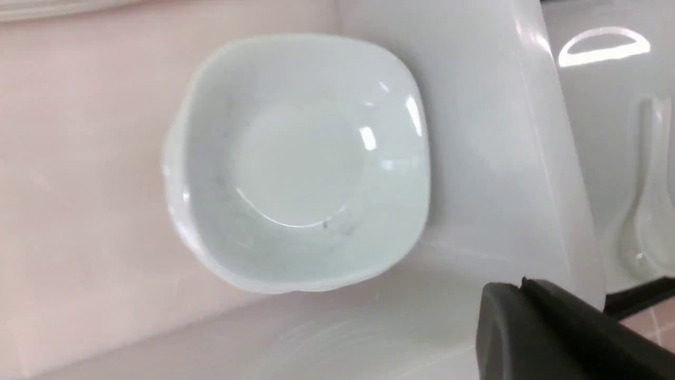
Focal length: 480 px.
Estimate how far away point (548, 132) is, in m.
0.198
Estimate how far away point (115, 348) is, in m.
0.279
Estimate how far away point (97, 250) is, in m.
0.271
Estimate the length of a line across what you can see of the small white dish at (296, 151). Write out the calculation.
Real size ~ 12.8 cm
Edges: (289, 35), (302, 290)
Size in the image = sqrt((302 - 289)**2 + (290 - 35)**2) = 255 px
